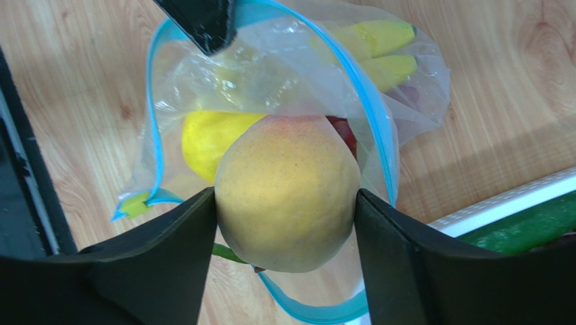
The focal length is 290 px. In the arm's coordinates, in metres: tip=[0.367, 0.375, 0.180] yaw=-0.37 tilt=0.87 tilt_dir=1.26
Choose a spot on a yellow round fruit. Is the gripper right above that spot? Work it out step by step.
Yellow round fruit: pixel (206, 135)
Going straight down, the gripper lands at: (283, 195)
Error right in the picture: about -0.053 m
Error up in the picture: about 0.033 m
Picture right, in the arm's axes = (cos(yaw), sin(yaw)) = (cos(-0.37), sin(-0.37)) = (0.932, -0.362)
Picture up, in the arm's axes = (-sin(yaw), cos(yaw)) = (0.362, 0.932)
Move = error right * picture right + error up * picture up = -0.053 * (0.932, -0.362) + 0.033 * (0.362, 0.932) = (-0.037, 0.050) m
Goal = tip + move = (0.367, 0.375) + (-0.037, 0.050) = (0.330, 0.425) m
Length of the move = sqrt((-0.037)^2 + 0.050^2) = 0.062 m
Lined up (within 0.02 m)? 0.062 >= 0.02, so no
